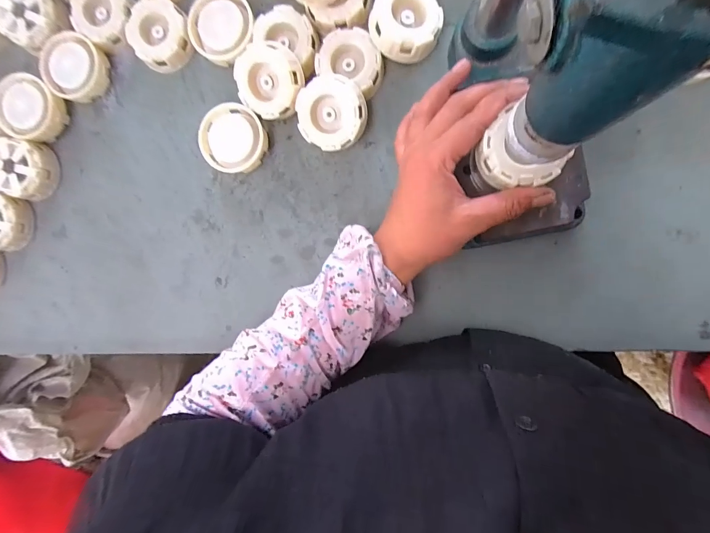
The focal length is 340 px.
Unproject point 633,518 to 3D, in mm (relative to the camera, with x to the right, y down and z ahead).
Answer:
(138, 125, 171)

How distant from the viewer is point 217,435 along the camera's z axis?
23.1cm

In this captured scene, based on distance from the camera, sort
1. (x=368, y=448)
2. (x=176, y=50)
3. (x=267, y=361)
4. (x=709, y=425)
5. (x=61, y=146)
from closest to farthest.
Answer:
(x=368, y=448), (x=267, y=361), (x=176, y=50), (x=61, y=146), (x=709, y=425)

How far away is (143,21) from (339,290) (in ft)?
1.11

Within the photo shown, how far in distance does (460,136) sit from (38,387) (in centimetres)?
60.8

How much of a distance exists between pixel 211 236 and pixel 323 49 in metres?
0.21

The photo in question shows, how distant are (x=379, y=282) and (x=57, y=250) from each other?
35.9 centimetres

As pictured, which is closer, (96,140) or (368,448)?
(368,448)

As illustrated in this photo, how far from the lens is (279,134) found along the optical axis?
345mm

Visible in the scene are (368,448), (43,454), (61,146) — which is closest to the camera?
(368,448)

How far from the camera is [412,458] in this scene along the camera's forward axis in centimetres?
18.8

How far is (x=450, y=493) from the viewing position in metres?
0.17

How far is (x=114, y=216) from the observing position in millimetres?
369

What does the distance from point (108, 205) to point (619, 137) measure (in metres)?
0.50

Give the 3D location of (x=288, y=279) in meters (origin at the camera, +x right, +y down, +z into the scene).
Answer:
(-0.067, 0.013, 0.346)

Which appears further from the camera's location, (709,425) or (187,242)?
(709,425)

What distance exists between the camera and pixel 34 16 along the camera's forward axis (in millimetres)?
350

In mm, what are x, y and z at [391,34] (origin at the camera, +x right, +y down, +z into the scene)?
(32, -201, 299)

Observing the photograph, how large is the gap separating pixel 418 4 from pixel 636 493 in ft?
1.24

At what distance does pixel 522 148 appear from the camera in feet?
0.68

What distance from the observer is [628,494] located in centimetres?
17.7

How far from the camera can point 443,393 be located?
0.22 m

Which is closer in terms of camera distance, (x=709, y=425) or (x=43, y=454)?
(x=43, y=454)
